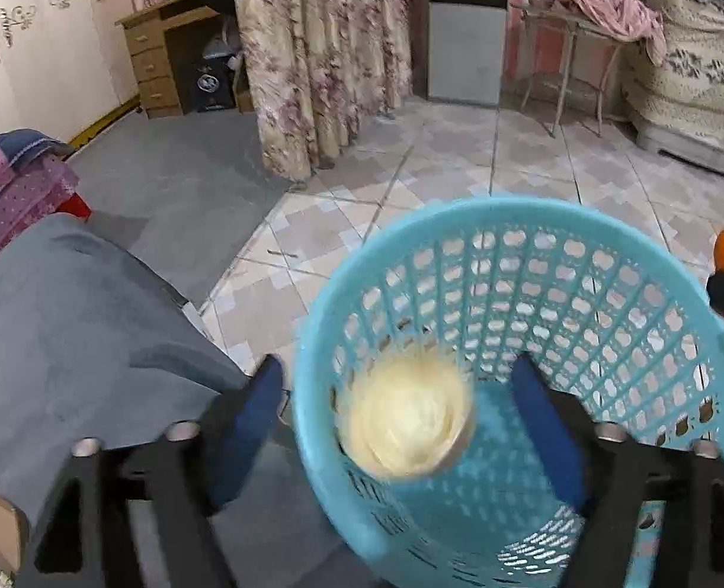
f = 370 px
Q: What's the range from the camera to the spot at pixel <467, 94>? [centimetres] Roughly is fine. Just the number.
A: 147
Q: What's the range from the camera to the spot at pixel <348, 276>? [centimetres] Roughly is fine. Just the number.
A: 20
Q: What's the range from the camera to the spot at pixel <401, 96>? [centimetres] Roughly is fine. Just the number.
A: 137
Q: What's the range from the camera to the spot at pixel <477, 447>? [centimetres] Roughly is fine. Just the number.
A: 34
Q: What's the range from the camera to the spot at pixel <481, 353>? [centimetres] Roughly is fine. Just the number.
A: 34
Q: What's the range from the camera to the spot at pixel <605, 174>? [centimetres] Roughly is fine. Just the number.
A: 108
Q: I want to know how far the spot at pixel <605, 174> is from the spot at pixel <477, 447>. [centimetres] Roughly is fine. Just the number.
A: 123
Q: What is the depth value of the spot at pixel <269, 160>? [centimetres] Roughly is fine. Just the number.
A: 104
